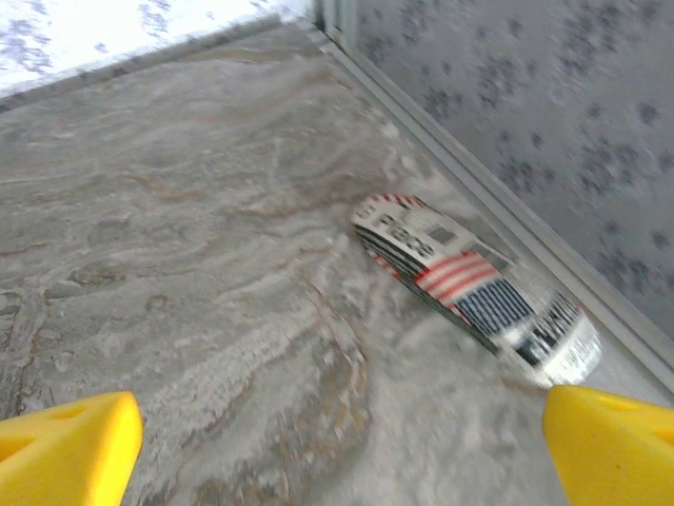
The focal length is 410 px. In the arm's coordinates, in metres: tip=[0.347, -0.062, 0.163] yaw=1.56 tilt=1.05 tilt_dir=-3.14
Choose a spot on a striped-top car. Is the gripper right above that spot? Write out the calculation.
Striped-top car: at (539, 332)
Going straight down, the gripper lands at: (353, 482)
Gap right in the picture ≈ 0.103 m
Gap up in the picture ≈ 0.065 m
Picture right, in the arm's axes = (cos(yaw), sin(yaw)) = (cos(1.56), sin(1.56)) = (0.011, 1.000)
Picture up, in the arm's axes = (-sin(yaw), cos(yaw)) = (-1.000, 0.011)
Move = gap right × picture right + gap up × picture up = 0.103 × (0.011, 1.000) + 0.065 × (-1.000, 0.011) = (-0.064, 0.104) m
Goal = tip + move = (0.347, -0.062) + (-0.064, 0.104) = (0.283, 0.042) m
Length of the move = √((-0.064)² + 0.104²) = 0.122 m
Lined up (within 0.02 m)? 0.122 ≥ 0.02, so no
